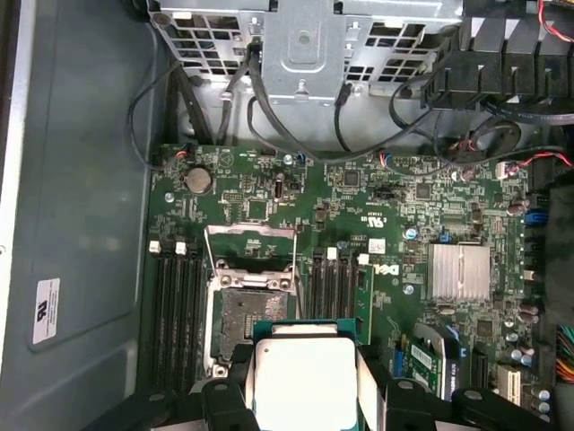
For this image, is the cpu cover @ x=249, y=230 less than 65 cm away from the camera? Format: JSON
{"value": true}
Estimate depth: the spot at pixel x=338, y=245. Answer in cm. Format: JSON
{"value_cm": 27.9}
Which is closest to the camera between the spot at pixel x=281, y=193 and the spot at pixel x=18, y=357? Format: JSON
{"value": "spot at pixel x=18, y=357"}
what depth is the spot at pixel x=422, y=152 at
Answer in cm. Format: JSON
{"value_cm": 30.1}
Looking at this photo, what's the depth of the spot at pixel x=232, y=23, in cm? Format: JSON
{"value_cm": 22.9}
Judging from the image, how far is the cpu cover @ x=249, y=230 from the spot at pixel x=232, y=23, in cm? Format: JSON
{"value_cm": 14.7}
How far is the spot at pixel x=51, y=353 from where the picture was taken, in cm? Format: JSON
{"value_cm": 18.2}
